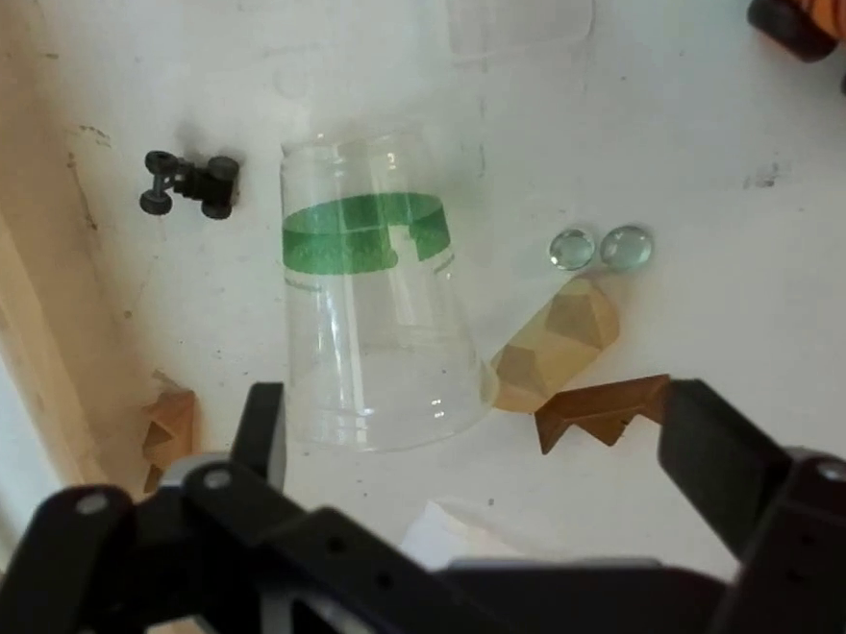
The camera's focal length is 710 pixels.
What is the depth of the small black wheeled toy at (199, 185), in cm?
29.1
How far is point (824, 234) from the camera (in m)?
0.279
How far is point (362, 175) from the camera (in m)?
0.294
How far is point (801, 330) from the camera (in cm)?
30.3
